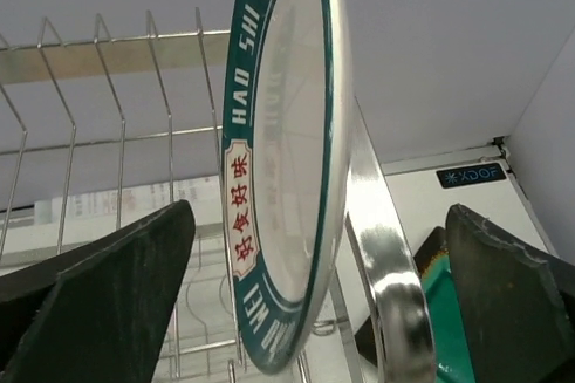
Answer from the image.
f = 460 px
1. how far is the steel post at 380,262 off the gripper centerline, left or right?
right: 21 mm
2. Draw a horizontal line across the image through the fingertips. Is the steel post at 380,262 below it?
yes
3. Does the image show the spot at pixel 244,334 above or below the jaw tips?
below
